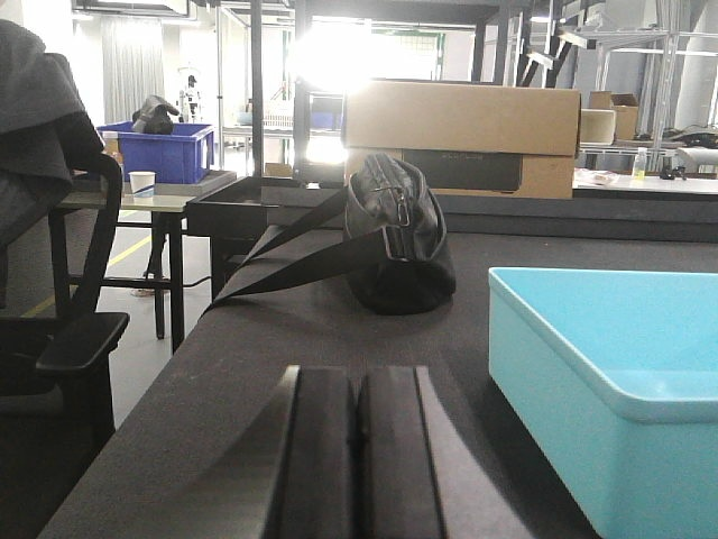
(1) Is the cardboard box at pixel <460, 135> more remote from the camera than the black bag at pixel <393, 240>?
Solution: yes
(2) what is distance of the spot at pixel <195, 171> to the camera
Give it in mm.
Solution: 1643 mm
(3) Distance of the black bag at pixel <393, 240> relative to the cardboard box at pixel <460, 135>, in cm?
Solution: 62 cm
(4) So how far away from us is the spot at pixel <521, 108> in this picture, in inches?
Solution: 44 in
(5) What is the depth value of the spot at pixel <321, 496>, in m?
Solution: 0.08 m
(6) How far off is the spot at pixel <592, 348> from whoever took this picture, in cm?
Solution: 53 cm
